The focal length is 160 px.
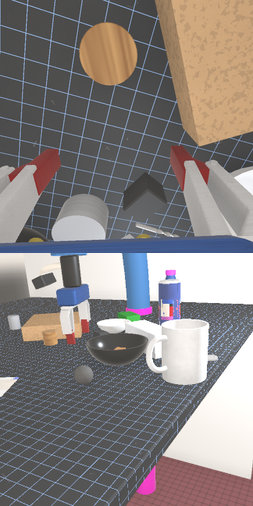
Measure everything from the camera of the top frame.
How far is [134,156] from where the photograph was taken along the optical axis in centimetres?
15.5

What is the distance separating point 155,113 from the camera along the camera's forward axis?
5.51 inches

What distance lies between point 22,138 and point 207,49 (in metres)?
0.160

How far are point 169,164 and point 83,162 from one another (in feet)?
0.270

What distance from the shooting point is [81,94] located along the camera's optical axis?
5.33 inches

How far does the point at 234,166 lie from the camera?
0.518 ft

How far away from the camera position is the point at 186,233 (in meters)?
0.191

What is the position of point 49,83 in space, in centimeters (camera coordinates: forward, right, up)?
(13.3, -6.1, 3.4)

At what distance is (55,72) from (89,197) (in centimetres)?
12.2

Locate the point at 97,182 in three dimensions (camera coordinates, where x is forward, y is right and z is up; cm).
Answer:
(16.6, -2.9, -5.6)

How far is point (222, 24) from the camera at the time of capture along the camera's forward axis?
0.276 ft

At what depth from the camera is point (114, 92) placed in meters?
0.135

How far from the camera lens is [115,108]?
0.139m

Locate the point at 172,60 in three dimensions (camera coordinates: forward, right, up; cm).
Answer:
(11.2, 3.2, 4.5)

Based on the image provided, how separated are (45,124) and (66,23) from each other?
81mm

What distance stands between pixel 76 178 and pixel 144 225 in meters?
0.095

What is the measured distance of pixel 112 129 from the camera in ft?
0.479

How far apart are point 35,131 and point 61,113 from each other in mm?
30

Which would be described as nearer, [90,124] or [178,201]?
[90,124]
